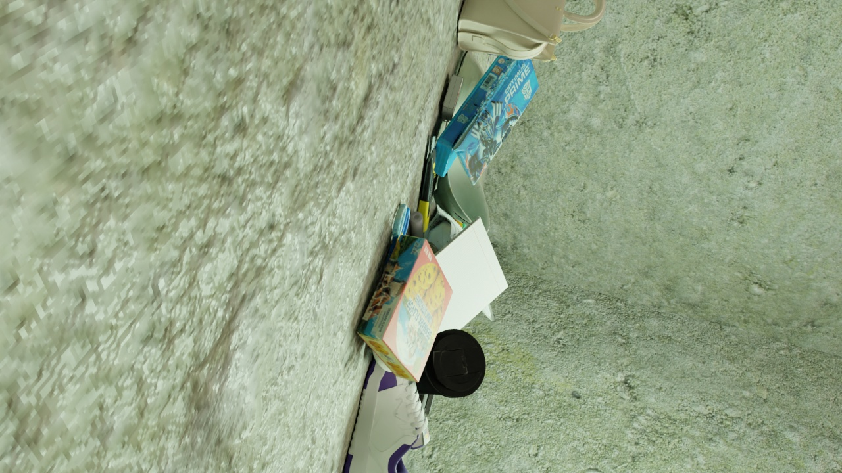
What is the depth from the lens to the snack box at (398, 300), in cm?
78.5
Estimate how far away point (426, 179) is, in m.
0.92
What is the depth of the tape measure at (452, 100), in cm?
91.7
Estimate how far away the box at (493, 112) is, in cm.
96.6
